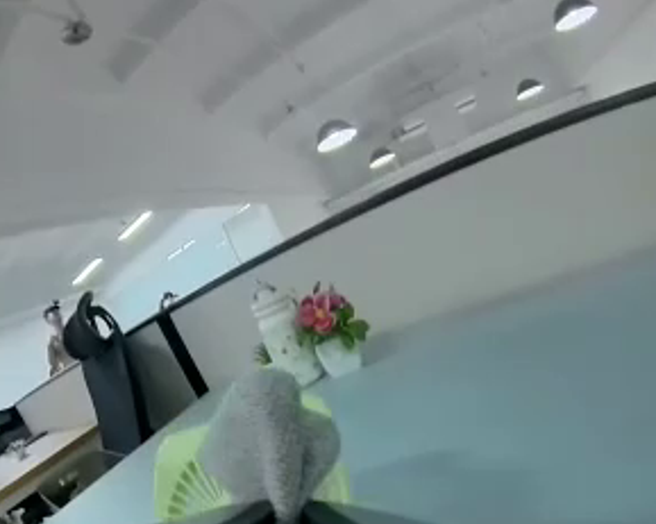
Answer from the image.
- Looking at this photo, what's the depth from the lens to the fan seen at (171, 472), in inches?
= 7
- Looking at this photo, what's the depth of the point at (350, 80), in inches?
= 196
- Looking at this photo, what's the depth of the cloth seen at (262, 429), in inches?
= 4
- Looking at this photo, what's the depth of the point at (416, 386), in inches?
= 15
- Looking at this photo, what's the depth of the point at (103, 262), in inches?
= 196
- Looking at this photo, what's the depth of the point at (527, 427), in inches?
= 9
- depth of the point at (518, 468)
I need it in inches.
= 8
